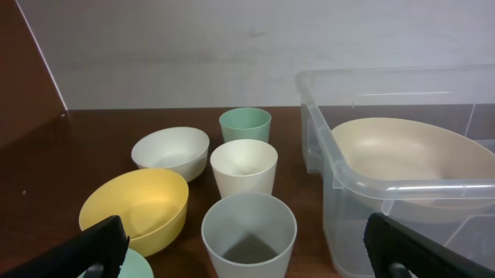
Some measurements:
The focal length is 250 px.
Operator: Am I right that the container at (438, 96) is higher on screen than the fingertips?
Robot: yes
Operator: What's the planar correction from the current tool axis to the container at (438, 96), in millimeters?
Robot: 301 mm right / 40 mm down
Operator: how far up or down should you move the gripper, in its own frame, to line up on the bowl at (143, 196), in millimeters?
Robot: 149 mm down
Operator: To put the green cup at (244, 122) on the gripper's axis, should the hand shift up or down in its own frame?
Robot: down
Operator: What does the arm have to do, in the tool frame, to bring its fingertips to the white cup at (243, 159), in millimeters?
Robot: 7 mm left / 97 mm down / 215 mm forward
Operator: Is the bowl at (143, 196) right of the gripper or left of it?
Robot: left
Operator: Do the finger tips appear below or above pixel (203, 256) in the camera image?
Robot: above
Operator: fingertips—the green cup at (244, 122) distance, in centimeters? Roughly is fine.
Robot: approx. 32 cm
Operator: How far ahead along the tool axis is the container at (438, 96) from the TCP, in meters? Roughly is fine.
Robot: approx. 0.31 m
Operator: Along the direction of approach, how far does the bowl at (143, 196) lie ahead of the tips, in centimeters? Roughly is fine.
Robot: approx. 20 cm
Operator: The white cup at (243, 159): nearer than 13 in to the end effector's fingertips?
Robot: yes
